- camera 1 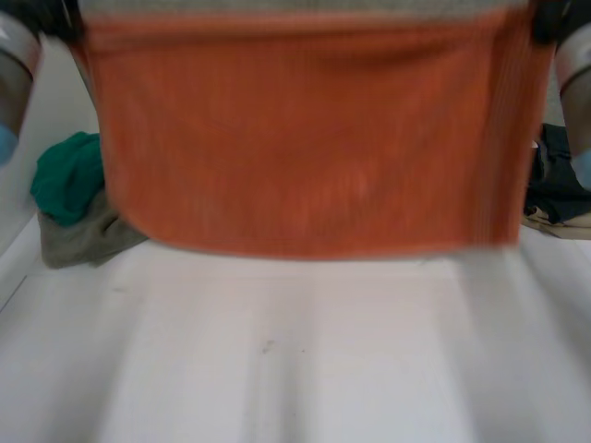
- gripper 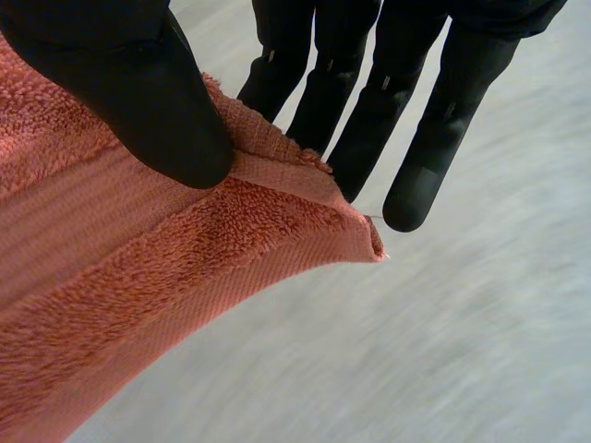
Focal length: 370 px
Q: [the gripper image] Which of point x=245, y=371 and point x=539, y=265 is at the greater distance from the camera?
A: point x=539, y=265
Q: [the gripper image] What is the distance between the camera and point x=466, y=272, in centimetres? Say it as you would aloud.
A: fifty-nine centimetres
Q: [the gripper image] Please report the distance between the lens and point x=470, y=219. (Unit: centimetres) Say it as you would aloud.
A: sixty centimetres
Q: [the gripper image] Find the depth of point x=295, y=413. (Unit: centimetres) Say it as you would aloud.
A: fifty-three centimetres
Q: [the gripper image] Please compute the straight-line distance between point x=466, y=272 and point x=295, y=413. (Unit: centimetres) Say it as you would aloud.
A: thirty-five centimetres
